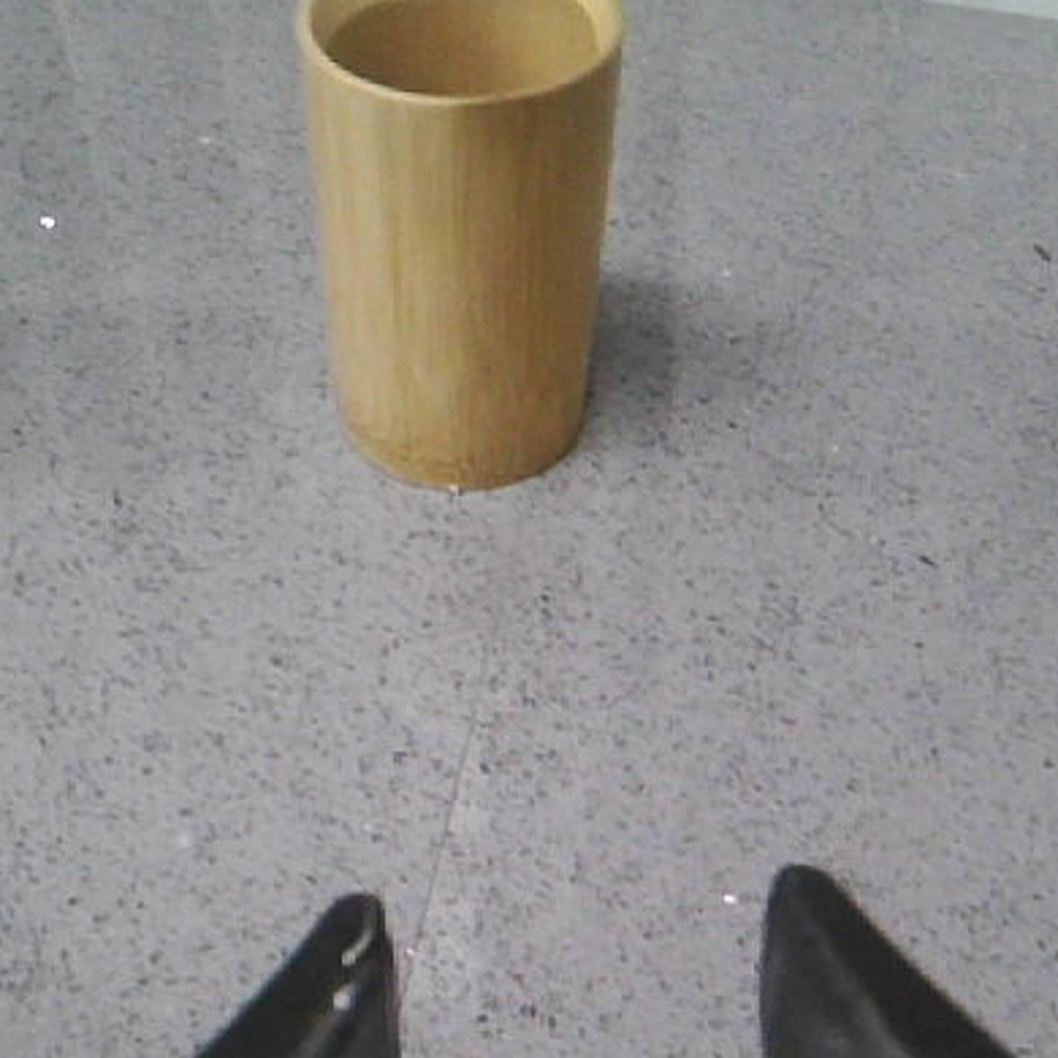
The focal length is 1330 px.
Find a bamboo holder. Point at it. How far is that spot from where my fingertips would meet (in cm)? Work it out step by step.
Where the fingertips would meet: pixel (603, 983), depth ≈ 11.7 cm
Bamboo holder: pixel (459, 112), depth ≈ 30.8 cm
Ahead = object depth - fingertip depth = 30.8 - 11.7 = 19.1 cm
Right of the fingertips ≈ -2.8 cm
Down from the fingertips ≈ -14.8 cm
Total distance = sqrt(ahead^2 + right^2 + down^2) = sqrt(19.1^2 + (-2.8)^2 + (-14.8)^2) = 24.3 cm
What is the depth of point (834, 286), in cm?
48.9
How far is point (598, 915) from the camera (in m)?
0.32
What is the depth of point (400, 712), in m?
0.36
